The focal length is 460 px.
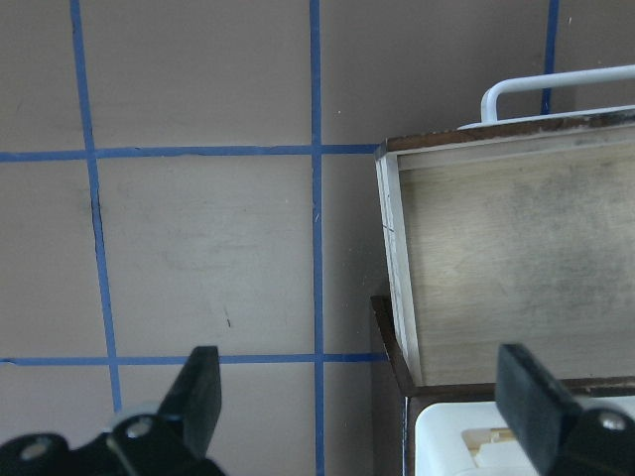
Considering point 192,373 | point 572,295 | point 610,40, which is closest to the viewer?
point 192,373

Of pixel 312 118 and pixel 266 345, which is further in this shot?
pixel 266 345

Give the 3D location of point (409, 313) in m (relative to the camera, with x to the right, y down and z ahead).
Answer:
(0.068, 0.063, 0.379)

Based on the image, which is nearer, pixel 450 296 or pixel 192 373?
pixel 192 373

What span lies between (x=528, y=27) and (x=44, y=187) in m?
0.536

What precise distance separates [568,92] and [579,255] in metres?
0.194

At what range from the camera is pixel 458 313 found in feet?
1.293

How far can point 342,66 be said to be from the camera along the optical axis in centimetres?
47.8

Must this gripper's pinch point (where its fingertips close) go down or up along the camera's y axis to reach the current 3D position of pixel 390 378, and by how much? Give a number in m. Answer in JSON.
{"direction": "down", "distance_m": 0.076}

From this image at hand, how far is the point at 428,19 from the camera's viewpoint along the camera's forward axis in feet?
1.537

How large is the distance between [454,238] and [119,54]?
381 millimetres

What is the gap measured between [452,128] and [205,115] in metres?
0.260

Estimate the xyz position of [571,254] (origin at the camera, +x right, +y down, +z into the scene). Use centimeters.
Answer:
(20.8, 1.5, 39.0)

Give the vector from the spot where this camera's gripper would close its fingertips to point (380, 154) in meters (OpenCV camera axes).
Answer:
(0.030, -0.101, 0.190)

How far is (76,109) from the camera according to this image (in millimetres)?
485

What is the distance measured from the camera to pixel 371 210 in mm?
506

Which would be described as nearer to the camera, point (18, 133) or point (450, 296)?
point (450, 296)

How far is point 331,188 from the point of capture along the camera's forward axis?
50.1cm

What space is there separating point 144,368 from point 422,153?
0.404 m

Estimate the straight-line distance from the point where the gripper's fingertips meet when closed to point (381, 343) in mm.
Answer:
277

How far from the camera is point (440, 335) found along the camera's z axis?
0.396 m

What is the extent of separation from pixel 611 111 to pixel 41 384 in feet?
2.094

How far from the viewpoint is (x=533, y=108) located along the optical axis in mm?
486

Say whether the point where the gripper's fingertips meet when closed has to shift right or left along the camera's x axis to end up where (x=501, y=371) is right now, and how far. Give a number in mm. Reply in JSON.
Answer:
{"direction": "right", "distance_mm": 41}

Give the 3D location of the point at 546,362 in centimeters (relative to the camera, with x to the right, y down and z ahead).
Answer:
(18.9, 10.8, 39.7)

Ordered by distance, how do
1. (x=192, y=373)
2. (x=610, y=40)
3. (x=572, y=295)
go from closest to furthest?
(x=192, y=373) → (x=572, y=295) → (x=610, y=40)

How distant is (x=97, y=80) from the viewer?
480 millimetres
